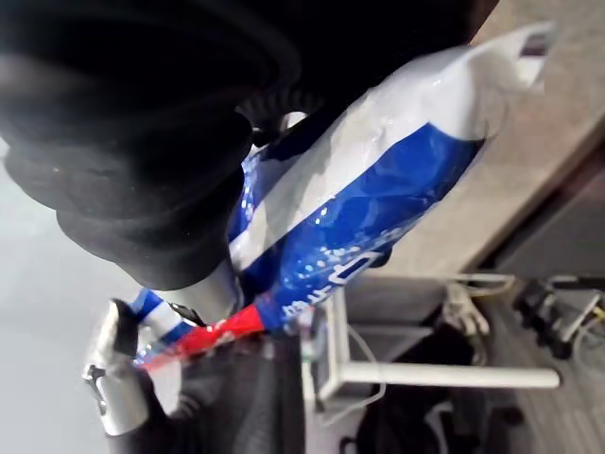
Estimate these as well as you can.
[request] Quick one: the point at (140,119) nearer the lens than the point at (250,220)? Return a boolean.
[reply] true
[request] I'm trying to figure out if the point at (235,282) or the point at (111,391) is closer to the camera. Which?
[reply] Between the point at (235,282) and the point at (111,391), the lens is nearest to the point at (235,282).
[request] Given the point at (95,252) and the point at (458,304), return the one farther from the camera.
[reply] Of the point at (95,252) and the point at (458,304), the one sitting further away is the point at (458,304).
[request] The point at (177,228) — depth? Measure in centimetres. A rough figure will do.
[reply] The point at (177,228) sits 7 cm from the camera.
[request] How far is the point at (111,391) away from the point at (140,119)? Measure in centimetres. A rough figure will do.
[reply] The point at (111,391) and the point at (140,119) sit about 14 cm from each other.
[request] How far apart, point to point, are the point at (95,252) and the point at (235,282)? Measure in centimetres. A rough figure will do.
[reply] A straight line from the point at (95,252) to the point at (235,282) would be 5 cm long.
